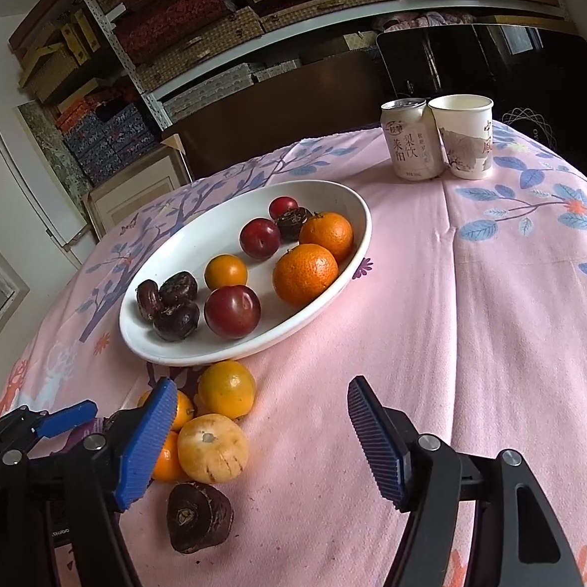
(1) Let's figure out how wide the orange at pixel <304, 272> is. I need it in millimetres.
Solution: 45 mm
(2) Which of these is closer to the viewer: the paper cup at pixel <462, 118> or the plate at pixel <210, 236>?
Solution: the paper cup
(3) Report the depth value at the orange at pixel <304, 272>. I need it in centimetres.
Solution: 19.7 cm
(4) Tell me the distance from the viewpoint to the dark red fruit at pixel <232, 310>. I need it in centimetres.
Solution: 21.1 cm
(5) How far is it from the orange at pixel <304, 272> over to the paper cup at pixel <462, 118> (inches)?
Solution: 9.0 in
